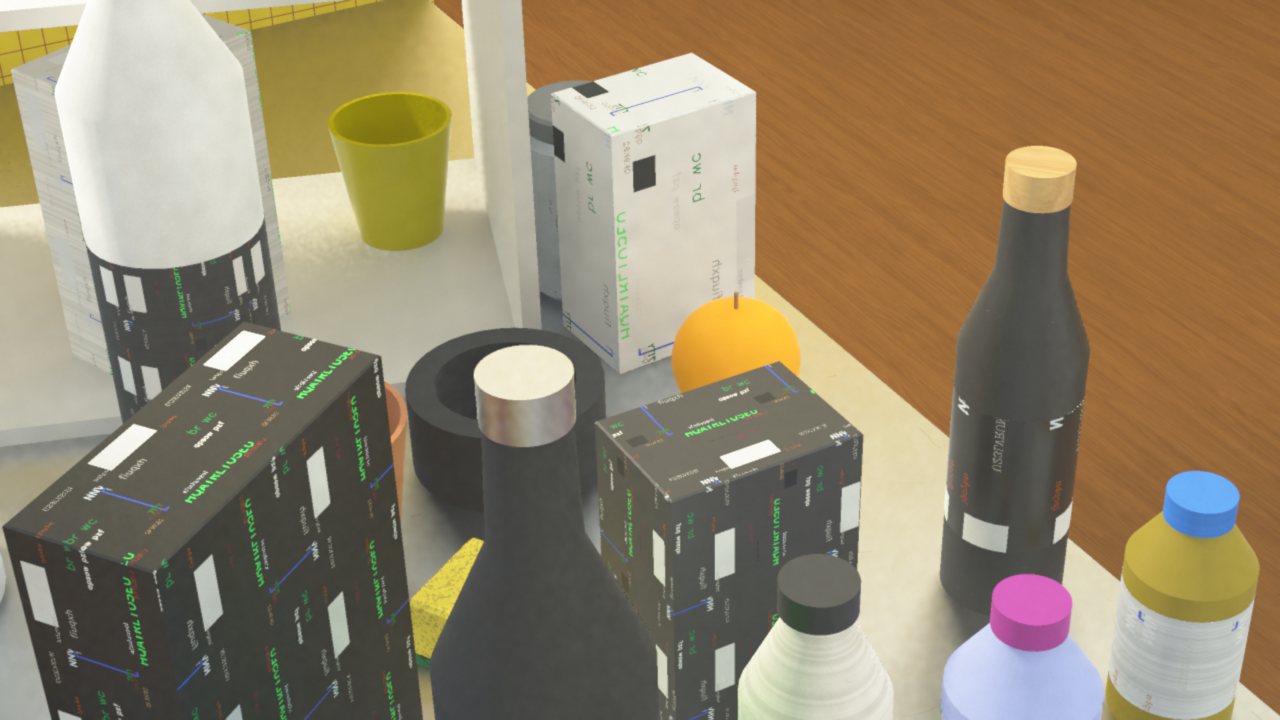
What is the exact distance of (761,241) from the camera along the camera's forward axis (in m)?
2.49

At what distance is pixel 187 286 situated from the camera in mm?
948

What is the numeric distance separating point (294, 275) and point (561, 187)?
0.20 meters

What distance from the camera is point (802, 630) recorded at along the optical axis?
69.9 centimetres

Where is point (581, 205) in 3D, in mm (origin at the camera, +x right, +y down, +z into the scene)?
(-33, -87, 1107)

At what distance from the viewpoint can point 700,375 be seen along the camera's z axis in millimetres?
1057

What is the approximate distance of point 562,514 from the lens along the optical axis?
606mm

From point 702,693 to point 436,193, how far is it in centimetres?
48.8

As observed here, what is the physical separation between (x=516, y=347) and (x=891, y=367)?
166.8 centimetres

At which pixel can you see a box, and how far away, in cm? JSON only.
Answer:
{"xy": [722, 520], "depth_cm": 79.2}

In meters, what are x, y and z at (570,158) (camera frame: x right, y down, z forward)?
(-0.039, -0.113, 1.100)

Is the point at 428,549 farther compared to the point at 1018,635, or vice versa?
the point at 428,549

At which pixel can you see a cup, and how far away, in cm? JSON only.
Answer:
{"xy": [394, 174], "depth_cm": 120.1}

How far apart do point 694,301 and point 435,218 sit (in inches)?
7.77

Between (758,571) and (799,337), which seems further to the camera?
(799,337)

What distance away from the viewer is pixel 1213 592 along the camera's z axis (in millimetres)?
829

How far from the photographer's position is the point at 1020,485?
90.4 centimetres

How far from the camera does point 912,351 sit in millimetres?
2266

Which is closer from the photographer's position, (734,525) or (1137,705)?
(734,525)
